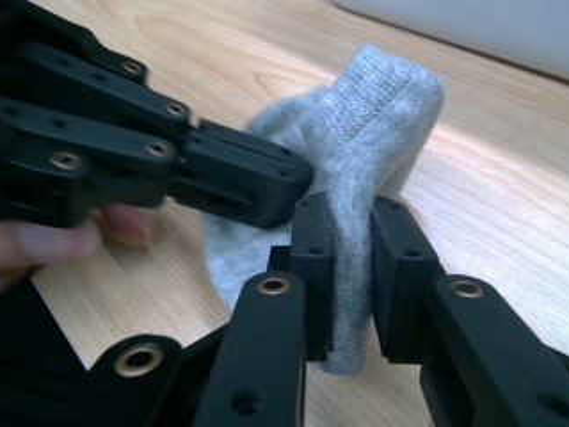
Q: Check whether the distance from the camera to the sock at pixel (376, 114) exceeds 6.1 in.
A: no
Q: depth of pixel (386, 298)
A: 3.0 in
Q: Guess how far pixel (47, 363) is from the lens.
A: 6.1 in
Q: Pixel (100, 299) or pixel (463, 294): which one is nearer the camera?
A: pixel (463, 294)
